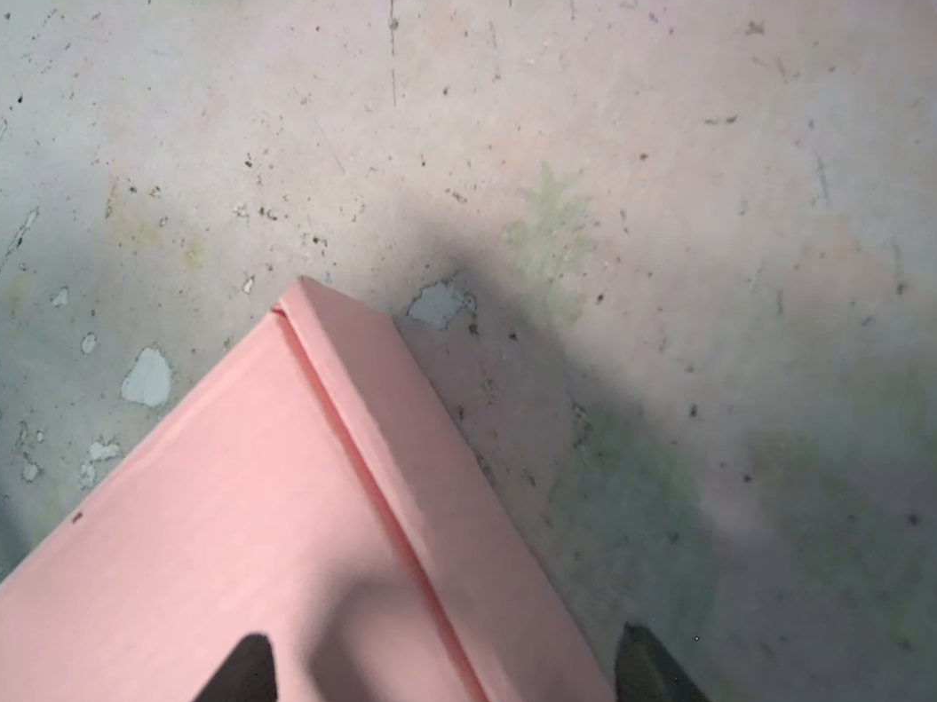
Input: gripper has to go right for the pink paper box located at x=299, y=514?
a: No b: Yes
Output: a: No
